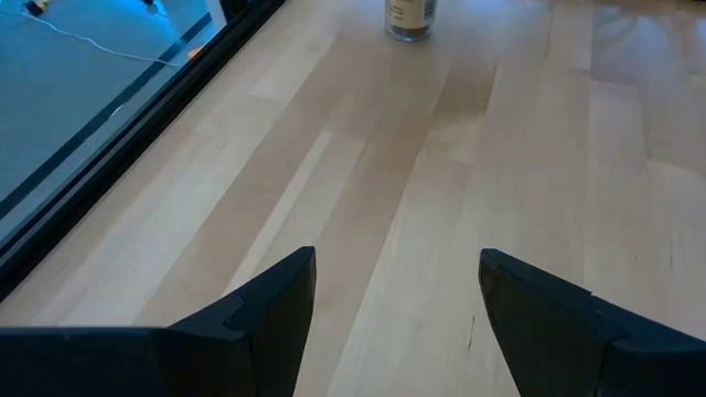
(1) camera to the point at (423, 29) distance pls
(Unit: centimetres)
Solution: 41.3 centimetres
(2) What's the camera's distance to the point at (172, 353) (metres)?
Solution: 0.040 metres
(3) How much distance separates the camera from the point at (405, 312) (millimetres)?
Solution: 241 millimetres
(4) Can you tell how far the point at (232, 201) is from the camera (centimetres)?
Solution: 29.7 centimetres
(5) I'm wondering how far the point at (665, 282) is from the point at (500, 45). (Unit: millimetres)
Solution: 291 millimetres
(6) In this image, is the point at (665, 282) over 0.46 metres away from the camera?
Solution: no
